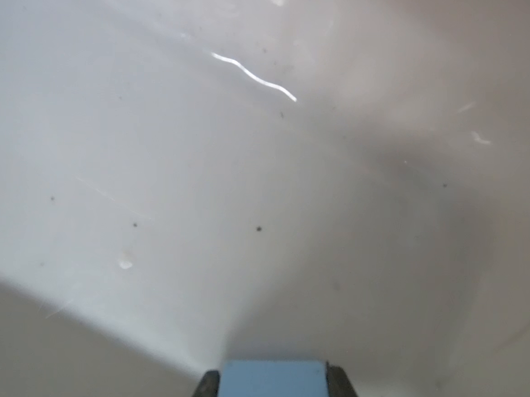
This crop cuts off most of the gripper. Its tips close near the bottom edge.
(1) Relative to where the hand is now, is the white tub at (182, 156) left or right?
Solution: left
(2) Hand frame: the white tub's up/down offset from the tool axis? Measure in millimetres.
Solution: up by 60 mm
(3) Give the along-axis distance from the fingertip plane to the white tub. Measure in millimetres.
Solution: approximately 28 mm
